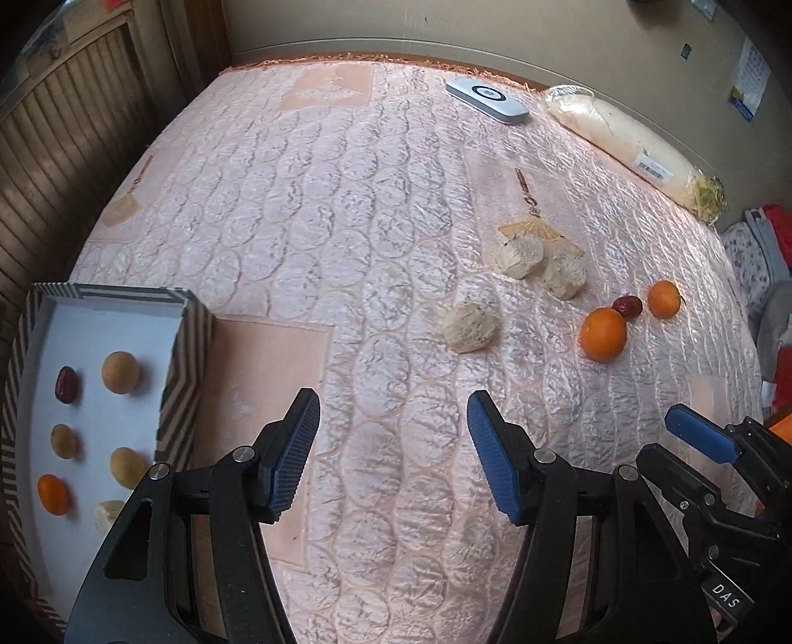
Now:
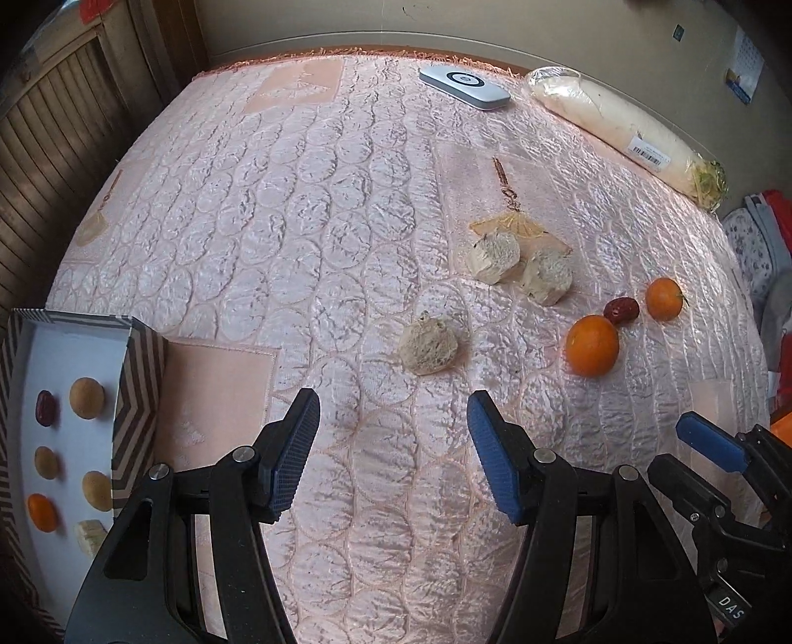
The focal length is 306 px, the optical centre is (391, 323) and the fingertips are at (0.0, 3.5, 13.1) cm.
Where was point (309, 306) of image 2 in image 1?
[361, 290]
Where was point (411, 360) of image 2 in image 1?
[456, 338]
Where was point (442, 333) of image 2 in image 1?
[482, 315]
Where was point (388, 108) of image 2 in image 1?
[420, 116]
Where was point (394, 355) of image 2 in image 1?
[438, 335]
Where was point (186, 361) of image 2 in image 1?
[235, 337]
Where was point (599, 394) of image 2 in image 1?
[609, 377]
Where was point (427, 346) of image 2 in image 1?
[470, 326]
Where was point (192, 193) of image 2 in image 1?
[234, 181]
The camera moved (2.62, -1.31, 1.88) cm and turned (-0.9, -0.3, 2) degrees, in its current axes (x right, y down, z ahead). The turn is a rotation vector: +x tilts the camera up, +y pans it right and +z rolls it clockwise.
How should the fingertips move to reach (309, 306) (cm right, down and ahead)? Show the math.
Same point in image 1: (361, 290)
Lens distortion: small
Without the rotation = (361, 290) rotated by (0.9, 0.3, -2) degrees = (361, 286)
Disparity in x = 361 - 309 = 52 px
Pixels from centre = 361 - 391 = -30 px
Depth = (focal length * move right - pixels from centre * move ahead) / disparity = (306 * 2.62 - (-30) * 1.88) / 52 = (801.72 - (-56.4)) / 52 = 858.12 / 52 = 16.5 cm
Right of the camera = (x - centre x) * depth / focal length = (309 - 391) * 16.5 / 306 = -4.4 cm
Down from the camera = (y - centre y) * depth / focal length = (306 - 323) * 16.5 / 306 = -0.9 cm
From the fingertips = (right, down, depth) - fingertips = (-4.4, -0.9, 16.5) - (0.0, 3.5, 13.1) = (-4.4, -4.4, 3.4) cm
Is that point where the fingertips would close? no
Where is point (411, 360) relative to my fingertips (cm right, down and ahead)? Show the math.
Same point in image 1: (456, 338)
Lens distortion: small
Without the rotation = (456, 338) rotated by (0.9, 0.3, -2) degrees = (458, 331)
Disparity in x = 458 - 411 = 47 px
Pixels from centre = 458 - 391 = 67 px
Depth = (focal length * move right - pixels from centre * move ahead) / disparity = (306 * 2.62 - 67 * 1.88) / 47 = (801.72 - 125.96) / 47 = 675.76 / 47 = 14.4 cm
Right of the camera = (x - centre x) * depth / focal length = (411 - 391) * 14.4 / 306 = 0.9 cm
Down from the camera = (y - centre y) * depth / focal length = (360 - 323) * 14.4 / 306 = 1.7 cm
From the fingertips = (right, down, depth) - fingertips = (0.9, 1.7, 14.4) - (0.0, 3.5, 13.1) = (0.9, -1.8, 1.3) cm
Is that point where the fingertips would close? no
